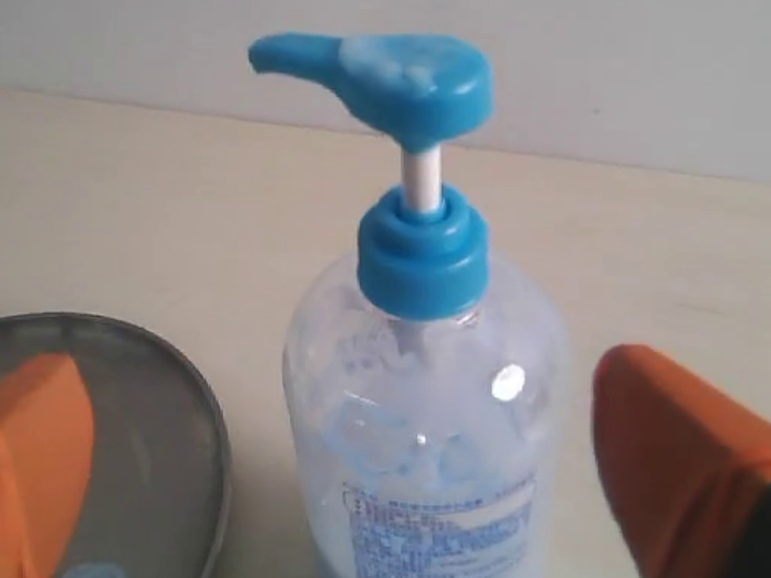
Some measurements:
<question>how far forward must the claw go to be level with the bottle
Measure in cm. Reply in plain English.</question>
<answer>The bottle: 6.7 cm.</answer>
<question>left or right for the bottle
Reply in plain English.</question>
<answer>right</answer>
